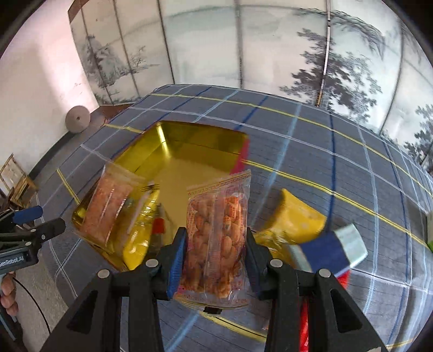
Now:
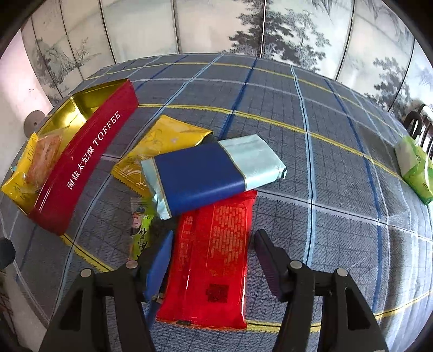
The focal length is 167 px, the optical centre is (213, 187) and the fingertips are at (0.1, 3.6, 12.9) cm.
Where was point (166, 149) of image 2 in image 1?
[299, 233]
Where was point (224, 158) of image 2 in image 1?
[340, 249]
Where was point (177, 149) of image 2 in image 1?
[311, 238]
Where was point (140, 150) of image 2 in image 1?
[277, 229]
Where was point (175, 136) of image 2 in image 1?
[304, 221]
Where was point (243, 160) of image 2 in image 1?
[349, 249]
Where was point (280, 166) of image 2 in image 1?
[365, 252]
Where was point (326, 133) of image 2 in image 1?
[386, 213]
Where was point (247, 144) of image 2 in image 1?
[349, 235]
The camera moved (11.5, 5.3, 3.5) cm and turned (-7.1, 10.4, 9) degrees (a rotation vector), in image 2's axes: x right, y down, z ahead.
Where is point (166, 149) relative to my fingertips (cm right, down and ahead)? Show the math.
In image 1: (299, 233)
Lens distortion: too large to triangulate
Estimated depth ≈ 15.0 cm
Right of the camera ≈ -4.5 cm
Down from the camera ≈ -3.6 cm
Offset = (right, down, depth) - fingertips = (-4.5, -3.6, 15.0) - (0.1, 3.6, 12.9) = (-4.6, -7.2, 2.1) cm
Between the fingers? no
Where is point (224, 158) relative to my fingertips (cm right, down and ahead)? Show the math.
In image 1: (340, 249)
Lens distortion: too large to triangulate
Estimated depth ≈ 13.4 cm
Right of the camera = (x - centre x) * depth / focal length = (224 - 213) * 13.4 / 167 = 0.9 cm
Down from the camera = (y - centre y) * depth / focal length = (158 - 187) * 13.4 / 167 = -2.3 cm
Offset = (right, down, depth) - fingertips = (0.9, -2.3, 13.4) - (0.1, 3.6, 12.9) = (0.8, -5.9, 0.5) cm
Between the fingers? no
